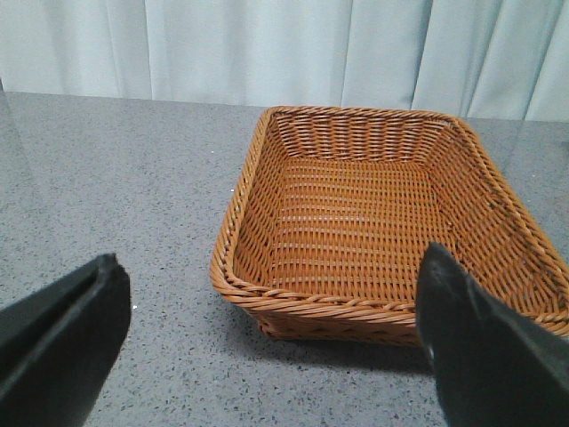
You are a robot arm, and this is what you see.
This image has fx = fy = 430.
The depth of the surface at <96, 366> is 9 cm.
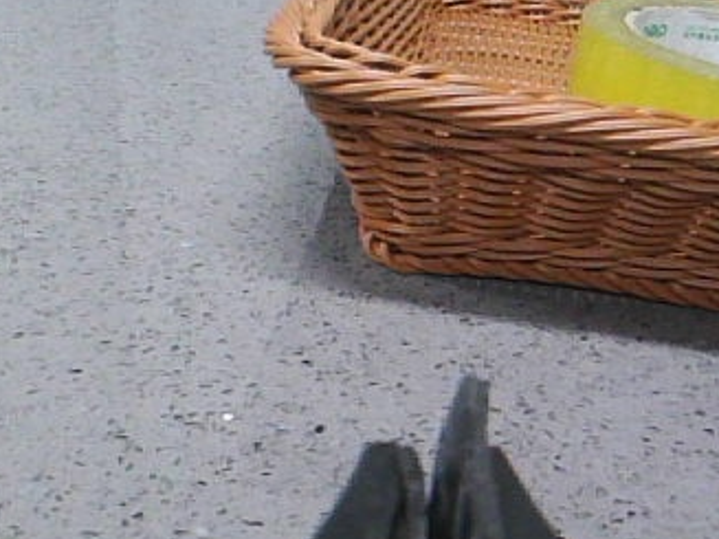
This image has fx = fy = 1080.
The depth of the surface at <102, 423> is 24 cm.
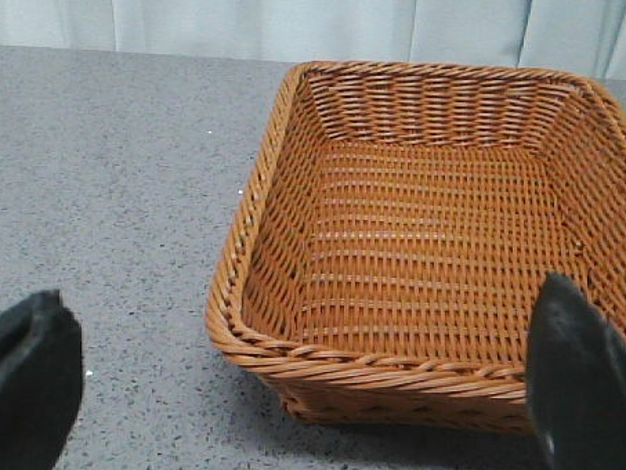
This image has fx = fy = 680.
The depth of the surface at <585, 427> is 9 cm.
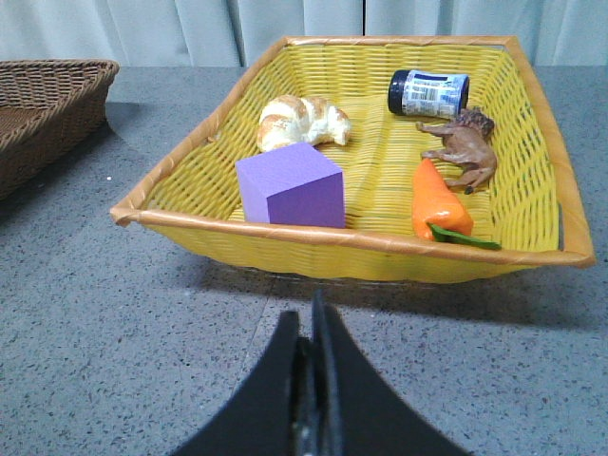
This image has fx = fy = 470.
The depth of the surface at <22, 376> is 30 cm.
